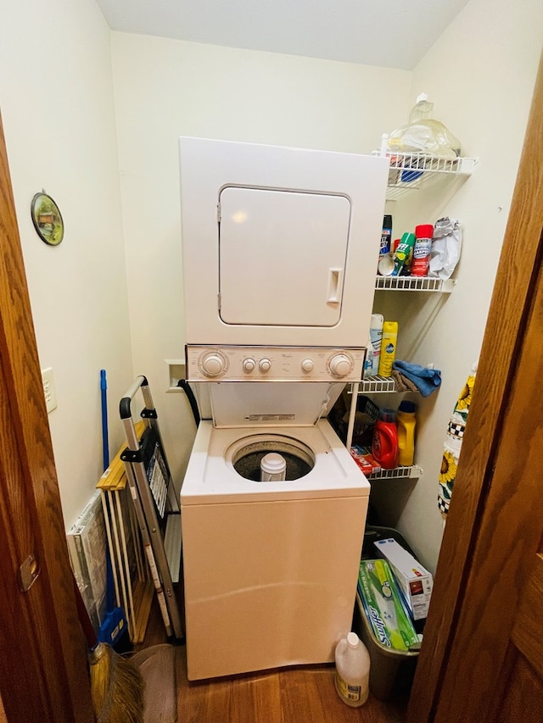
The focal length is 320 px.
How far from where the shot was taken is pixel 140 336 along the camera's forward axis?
1782 mm

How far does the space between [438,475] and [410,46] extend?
6.52 ft

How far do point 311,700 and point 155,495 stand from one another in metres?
1.05

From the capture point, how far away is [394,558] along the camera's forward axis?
1.46 meters

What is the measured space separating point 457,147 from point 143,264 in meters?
1.54

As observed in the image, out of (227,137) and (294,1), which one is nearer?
(294,1)

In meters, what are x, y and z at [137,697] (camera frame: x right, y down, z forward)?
(-0.50, 1.26, 1.18)

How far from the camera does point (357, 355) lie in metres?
1.20

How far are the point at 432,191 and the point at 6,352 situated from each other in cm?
173

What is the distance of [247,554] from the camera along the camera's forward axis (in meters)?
1.14

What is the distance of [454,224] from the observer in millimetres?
1305

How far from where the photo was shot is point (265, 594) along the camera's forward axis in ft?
3.94

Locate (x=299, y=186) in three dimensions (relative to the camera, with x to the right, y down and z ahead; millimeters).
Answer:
(92, -568, 1025)

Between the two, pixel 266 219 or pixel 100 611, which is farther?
pixel 100 611

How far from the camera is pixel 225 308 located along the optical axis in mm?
1088

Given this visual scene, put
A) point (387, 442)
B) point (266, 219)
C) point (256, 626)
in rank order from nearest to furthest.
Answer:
point (266, 219) → point (256, 626) → point (387, 442)

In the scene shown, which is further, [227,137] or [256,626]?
[227,137]

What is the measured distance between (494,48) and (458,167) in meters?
0.37

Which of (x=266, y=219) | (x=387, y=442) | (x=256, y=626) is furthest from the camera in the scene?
(x=387, y=442)

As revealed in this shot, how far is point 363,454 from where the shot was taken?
1.64m

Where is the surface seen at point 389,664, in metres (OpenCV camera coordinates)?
(0.46, 1.18, 1.23)

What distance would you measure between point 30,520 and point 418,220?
1866 mm

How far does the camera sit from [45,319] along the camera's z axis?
1011mm
